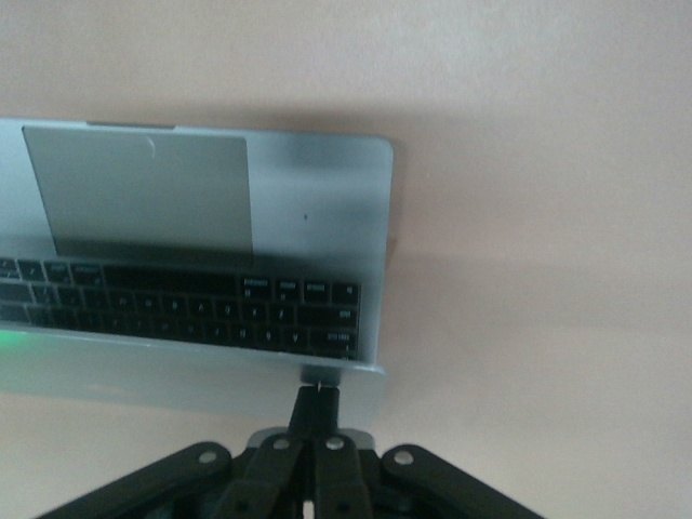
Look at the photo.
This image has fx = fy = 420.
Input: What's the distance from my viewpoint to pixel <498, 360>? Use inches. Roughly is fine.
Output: 12
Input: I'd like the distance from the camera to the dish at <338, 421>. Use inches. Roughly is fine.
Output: not visible
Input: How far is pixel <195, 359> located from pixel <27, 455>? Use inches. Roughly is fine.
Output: 11
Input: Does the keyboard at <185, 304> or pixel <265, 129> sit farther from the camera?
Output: keyboard at <185, 304>
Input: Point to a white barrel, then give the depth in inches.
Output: can't see any white barrel
